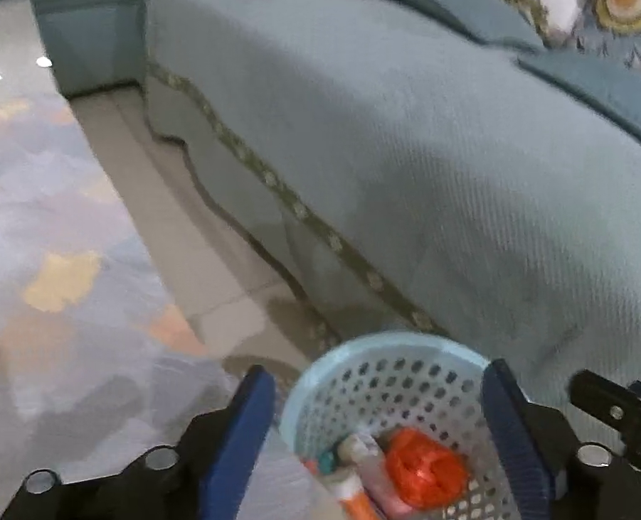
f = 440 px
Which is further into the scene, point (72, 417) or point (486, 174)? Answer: Point (486, 174).
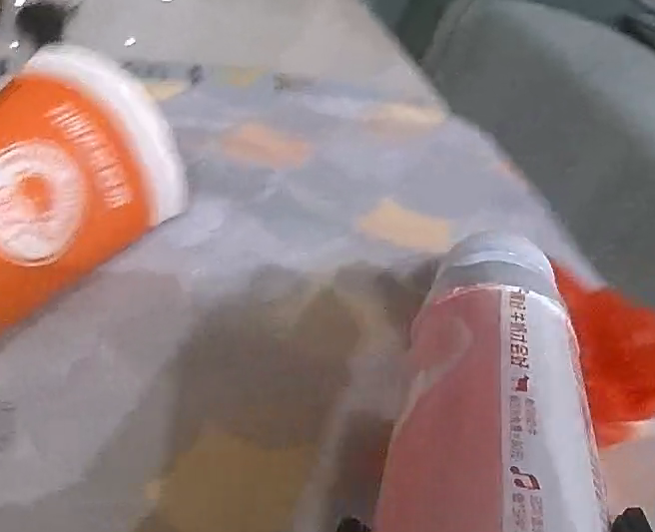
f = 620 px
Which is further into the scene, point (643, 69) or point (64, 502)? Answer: Point (643, 69).
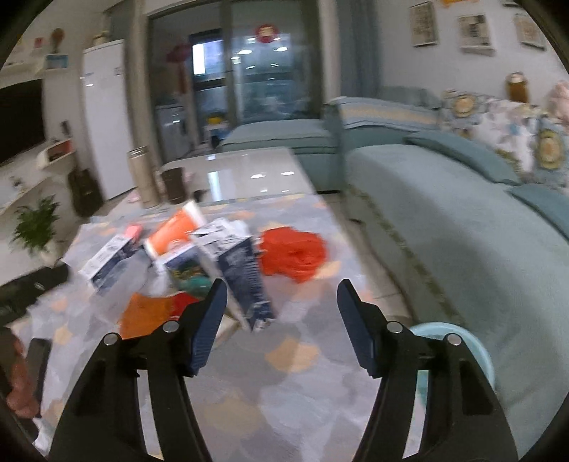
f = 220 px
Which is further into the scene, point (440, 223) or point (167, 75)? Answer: Point (167, 75).
